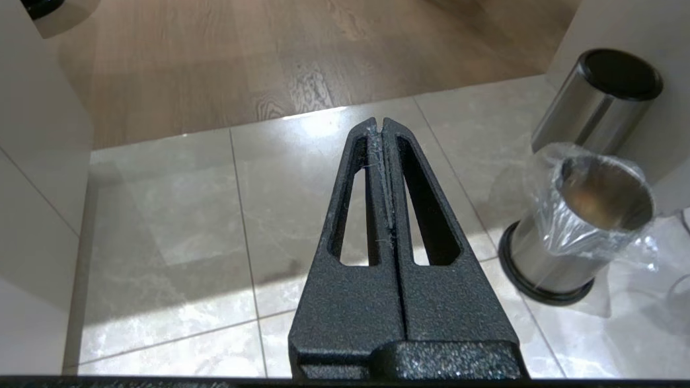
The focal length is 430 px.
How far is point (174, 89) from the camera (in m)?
1.502
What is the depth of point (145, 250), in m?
1.079
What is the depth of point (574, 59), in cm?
141.3
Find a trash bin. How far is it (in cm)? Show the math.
Pixel: (608, 92)
Edge pixels: (560, 89), (629, 130)
Apparent size = sqrt((629 - 560)^2 + (130 - 89)^2) = 80 px
Physical size ≈ 19.7 cm
Depth = focal length * physical size / apparent size = 430 * 19.7 / 80 = 105.9 cm
